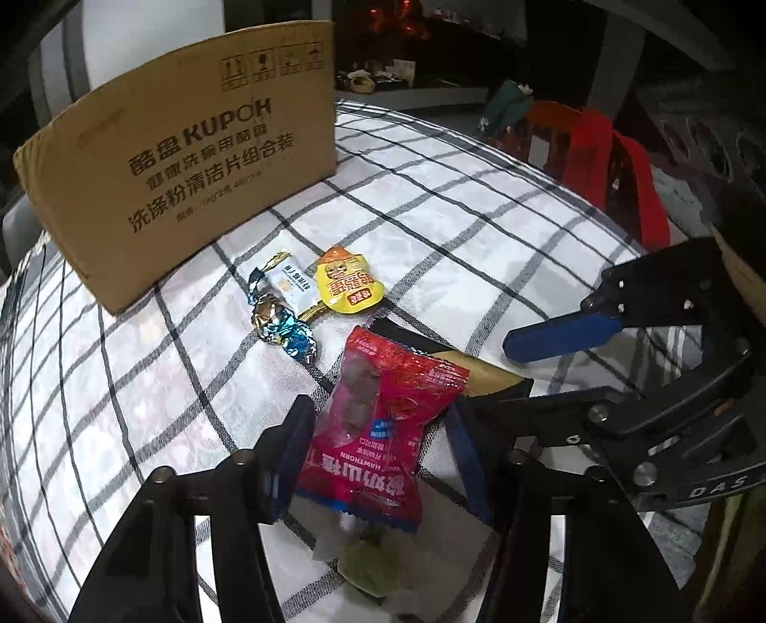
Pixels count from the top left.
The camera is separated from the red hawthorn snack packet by 0.104 m.
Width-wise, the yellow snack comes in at 0.032 m.
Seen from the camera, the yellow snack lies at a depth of 0.153 m.
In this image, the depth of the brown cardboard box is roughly 0.125 m.
